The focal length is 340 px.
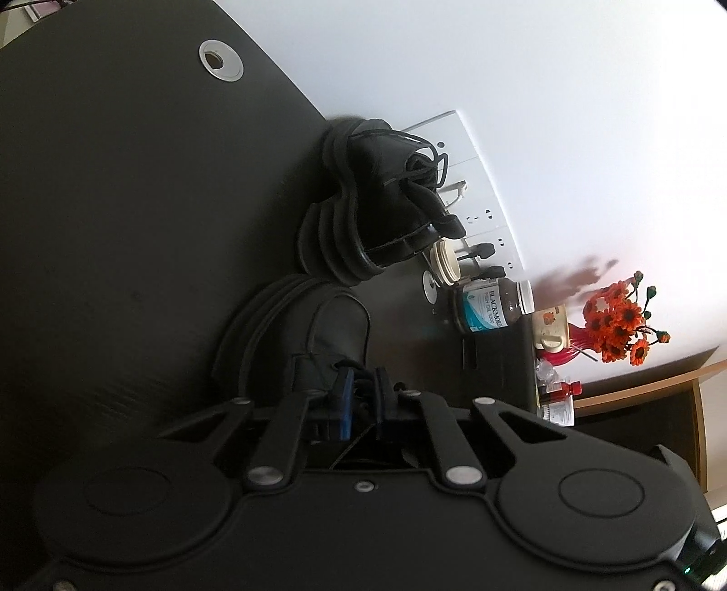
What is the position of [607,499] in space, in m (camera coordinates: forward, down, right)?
(0.042, 0.038, 0.046)

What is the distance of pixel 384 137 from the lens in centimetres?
34.0

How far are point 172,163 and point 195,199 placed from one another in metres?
0.03

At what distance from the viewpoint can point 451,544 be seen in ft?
0.14

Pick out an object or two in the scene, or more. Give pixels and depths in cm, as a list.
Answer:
- table (114, 204): 16.6 cm

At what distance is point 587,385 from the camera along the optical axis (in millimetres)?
1347

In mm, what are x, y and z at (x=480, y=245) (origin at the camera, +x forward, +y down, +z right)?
(624, -98, 225)

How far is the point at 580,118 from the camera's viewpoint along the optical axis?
369mm

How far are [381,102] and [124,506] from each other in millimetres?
467

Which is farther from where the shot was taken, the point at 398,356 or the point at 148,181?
the point at 398,356

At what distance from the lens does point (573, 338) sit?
68.7 cm

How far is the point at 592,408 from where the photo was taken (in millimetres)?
1283

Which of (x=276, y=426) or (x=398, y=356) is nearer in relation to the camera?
(x=276, y=426)

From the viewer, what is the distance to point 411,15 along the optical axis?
0.942ft

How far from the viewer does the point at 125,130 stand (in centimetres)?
17.2

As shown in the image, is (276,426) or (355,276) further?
(355,276)

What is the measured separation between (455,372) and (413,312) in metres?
0.20

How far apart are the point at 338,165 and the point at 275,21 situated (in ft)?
0.67
